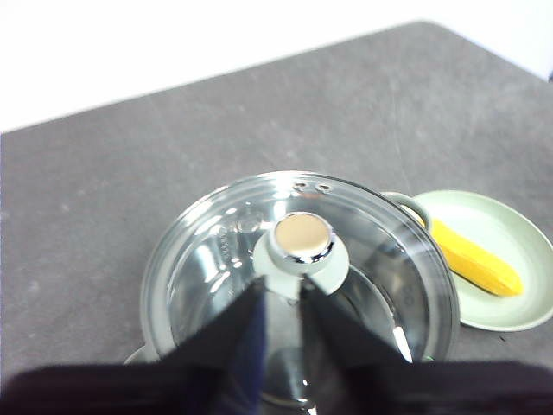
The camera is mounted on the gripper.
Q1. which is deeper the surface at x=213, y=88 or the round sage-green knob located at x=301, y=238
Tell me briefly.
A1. The more distant is the surface at x=213, y=88.

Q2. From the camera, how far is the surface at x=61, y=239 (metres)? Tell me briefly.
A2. Depth: 0.510 m.

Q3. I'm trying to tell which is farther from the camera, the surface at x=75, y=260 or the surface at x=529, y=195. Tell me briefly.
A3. The surface at x=529, y=195 lies farther out.

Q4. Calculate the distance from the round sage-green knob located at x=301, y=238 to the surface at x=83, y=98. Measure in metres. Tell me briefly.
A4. About 0.595 m, straight-line.

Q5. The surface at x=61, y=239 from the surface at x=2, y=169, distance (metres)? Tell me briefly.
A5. Close to 0.196 m.

